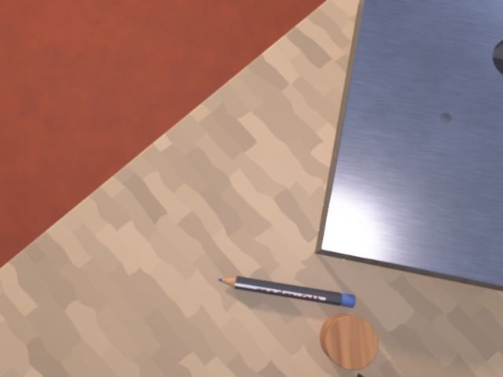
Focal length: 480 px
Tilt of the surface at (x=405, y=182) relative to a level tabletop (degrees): 0
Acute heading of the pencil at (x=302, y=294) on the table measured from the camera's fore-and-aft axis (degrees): 79
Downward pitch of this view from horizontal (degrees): 78
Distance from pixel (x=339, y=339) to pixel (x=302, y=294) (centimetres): 4
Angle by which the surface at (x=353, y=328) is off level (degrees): 0
